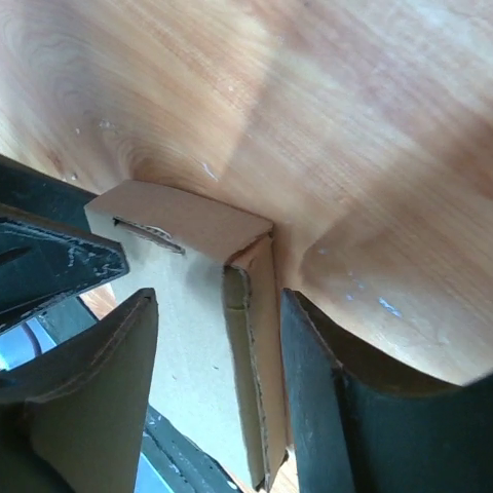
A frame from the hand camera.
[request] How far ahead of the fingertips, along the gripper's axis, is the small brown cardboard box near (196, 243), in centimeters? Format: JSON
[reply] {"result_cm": 1.3}
